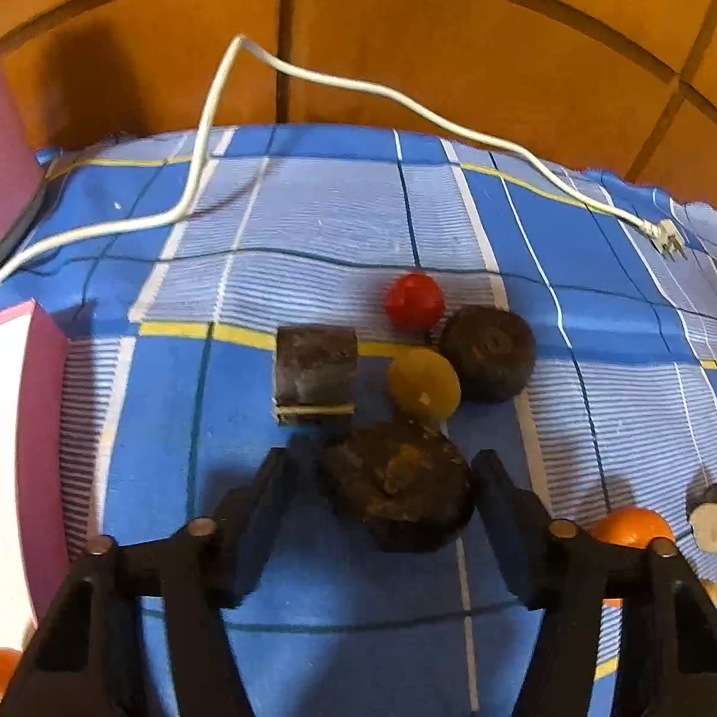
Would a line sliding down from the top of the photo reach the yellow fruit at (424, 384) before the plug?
no
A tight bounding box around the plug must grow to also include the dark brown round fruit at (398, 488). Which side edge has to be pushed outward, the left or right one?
left
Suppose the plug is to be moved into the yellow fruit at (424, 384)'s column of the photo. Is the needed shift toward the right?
no
